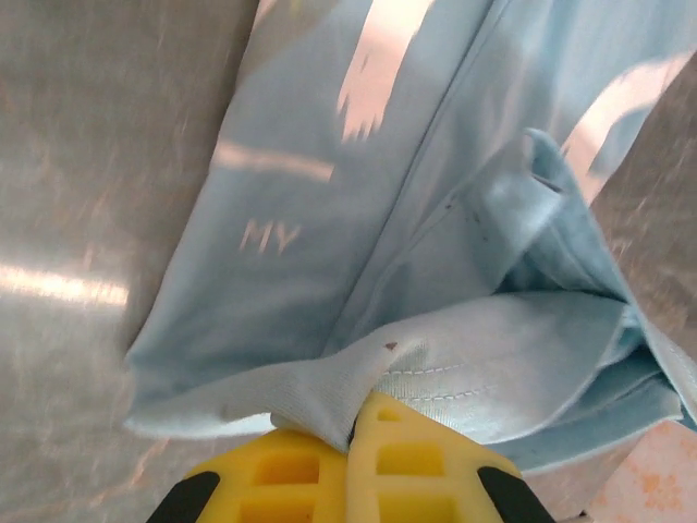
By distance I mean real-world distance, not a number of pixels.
- How far does the spot at pixel x=249, y=197 sit from the spot at pixel x=321, y=239? Roughly is fine. Reply in plain English.
- The distance is about 4 centimetres.
- Depth-wise, the spot at pixel x=280, y=257 or the spot at pixel x=246, y=121: which comes first? Reply in plain English.
- Pretty sure it's the spot at pixel x=246, y=121.
- Estimate the depth separation of the spot at pixel x=653, y=279 relative to the spot at pixel x=249, y=197. Roughly is fine. Reply in plain English.
- Something like 19 centimetres.
- Is the distance from the camera to the spot at pixel x=70, y=360 greater than the distance to the spot at pixel x=477, y=166? (Y/N)
- N
- From where this photo was taken, how far away is the spot at pixel x=321, y=239? Roughly is fine. Reply in plain English.
- The depth is 18 centimetres.
